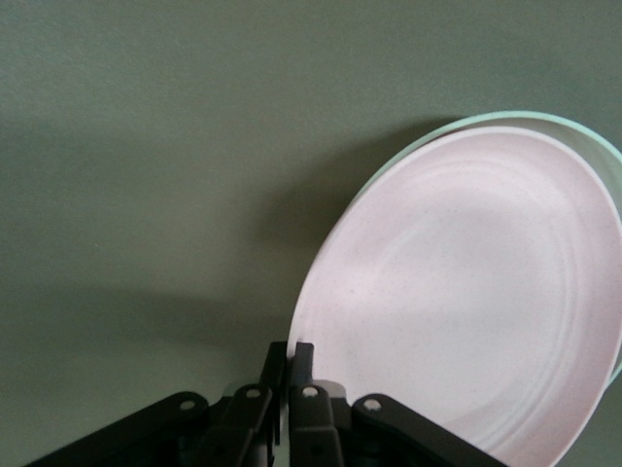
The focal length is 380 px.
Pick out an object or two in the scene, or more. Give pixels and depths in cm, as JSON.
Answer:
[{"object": "pink plate", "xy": [466, 293], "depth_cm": 20.4}]

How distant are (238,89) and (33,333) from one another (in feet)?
0.51

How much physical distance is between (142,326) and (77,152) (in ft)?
0.29

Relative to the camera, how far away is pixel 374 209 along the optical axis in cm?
17.8

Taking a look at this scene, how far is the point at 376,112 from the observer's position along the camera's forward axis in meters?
0.19

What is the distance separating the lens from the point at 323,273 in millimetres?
178

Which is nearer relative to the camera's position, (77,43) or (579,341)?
(77,43)

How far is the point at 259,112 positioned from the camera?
0.583 feet

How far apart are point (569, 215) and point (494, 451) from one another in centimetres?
13.7

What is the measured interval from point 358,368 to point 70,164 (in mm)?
168

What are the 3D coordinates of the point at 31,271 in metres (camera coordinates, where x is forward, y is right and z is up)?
(0.178, -0.135, -0.016)

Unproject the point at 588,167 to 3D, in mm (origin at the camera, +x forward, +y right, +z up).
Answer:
(189, 139, 35)

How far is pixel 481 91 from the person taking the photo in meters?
0.19

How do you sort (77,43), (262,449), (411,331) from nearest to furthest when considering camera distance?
(262,449)
(77,43)
(411,331)

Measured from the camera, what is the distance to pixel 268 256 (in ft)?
0.64

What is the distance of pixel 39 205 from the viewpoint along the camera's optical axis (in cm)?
17.2

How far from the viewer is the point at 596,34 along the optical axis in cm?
19.4

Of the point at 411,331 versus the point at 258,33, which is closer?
the point at 258,33
